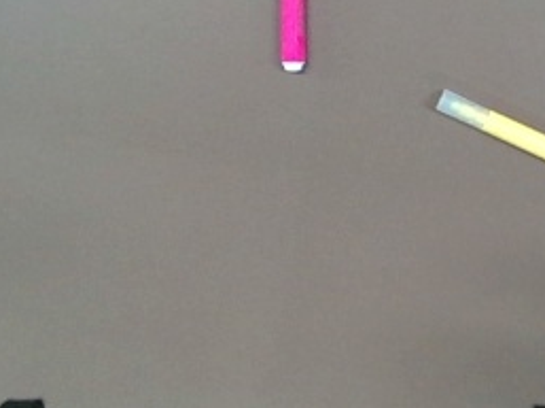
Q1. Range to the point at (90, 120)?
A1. The camera is 59.3 cm from the point at (90, 120).

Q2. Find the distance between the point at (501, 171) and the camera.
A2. It's roughly 56.8 cm from the lens.

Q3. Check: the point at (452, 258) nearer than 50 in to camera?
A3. Yes.

